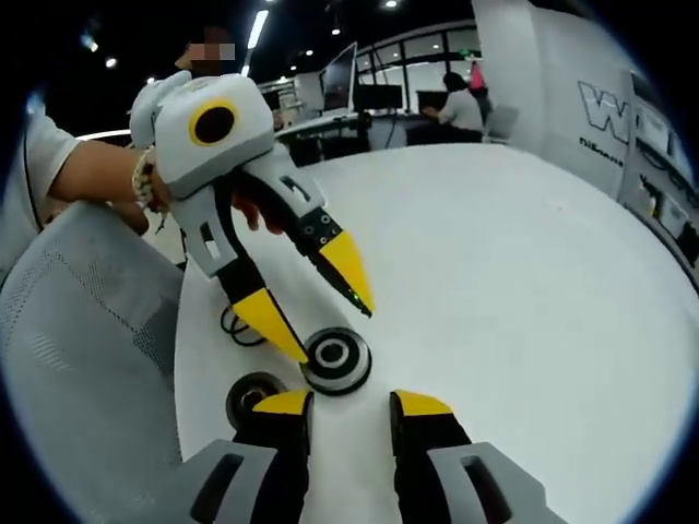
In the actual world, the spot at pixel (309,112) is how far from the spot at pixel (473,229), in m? About 5.237 m
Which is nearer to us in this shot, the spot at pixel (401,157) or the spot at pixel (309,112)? The spot at pixel (401,157)
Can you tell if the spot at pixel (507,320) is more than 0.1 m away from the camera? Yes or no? Yes
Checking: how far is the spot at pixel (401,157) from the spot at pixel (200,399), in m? About 0.597 m
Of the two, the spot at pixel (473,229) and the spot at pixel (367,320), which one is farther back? The spot at pixel (473,229)
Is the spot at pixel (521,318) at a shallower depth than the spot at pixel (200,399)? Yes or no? No
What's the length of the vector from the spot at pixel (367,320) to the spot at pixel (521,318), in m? About 0.126 m
